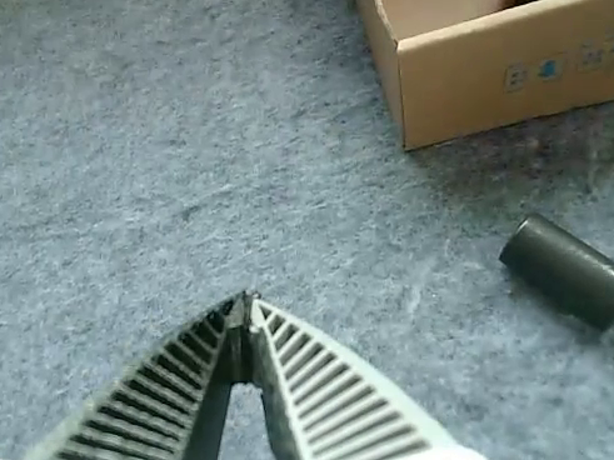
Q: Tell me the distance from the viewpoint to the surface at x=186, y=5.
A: About 26.7 centimeters.
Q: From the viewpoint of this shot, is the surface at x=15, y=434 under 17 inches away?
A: yes
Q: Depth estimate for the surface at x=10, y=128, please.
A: 25.5 centimeters, roughly.
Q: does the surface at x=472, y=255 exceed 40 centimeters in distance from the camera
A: no
